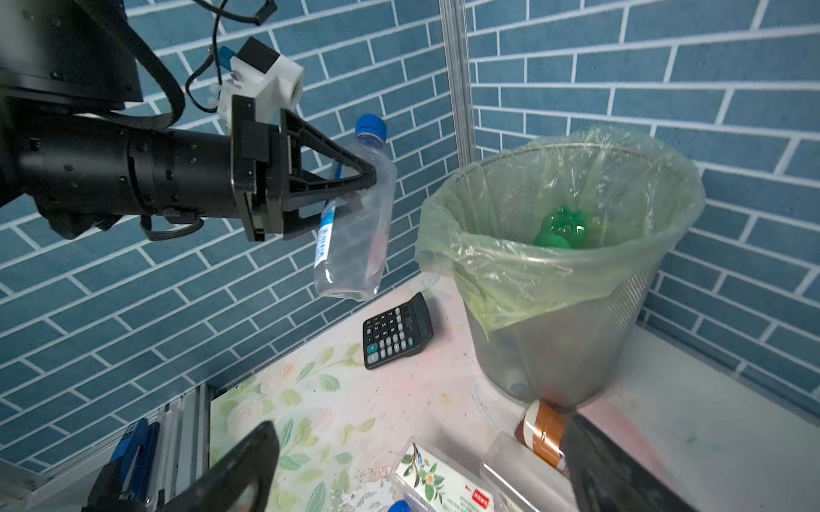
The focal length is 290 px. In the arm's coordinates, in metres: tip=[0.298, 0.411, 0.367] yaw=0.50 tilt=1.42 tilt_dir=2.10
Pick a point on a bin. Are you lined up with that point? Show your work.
Bin: at (554, 345)
Where the gripper would land, going straight down: below the picture
Error right in the picture ~ 0.125 m
Error up in the picture ~ 0.168 m
Picture right, in the arm's axes = (cos(yaw), sin(yaw)) = (cos(0.50), sin(0.50)) = (0.878, 0.479)
Picture up, in the arm's axes = (-sin(yaw), cos(yaw)) = (-0.479, 0.878)
Move = error right * picture right + error up * picture up = 0.125 * (0.878, 0.479) + 0.168 * (-0.479, 0.878) = (0.029, 0.207) m
Target = tip + move = (0.298, 0.411) + (0.029, 0.207) = (0.327, 0.618) m
Distance to move = sqrt(0.029**2 + 0.207**2) = 0.209 m
Lined up (within 0.02 m)? 0.209 >= 0.02, so no
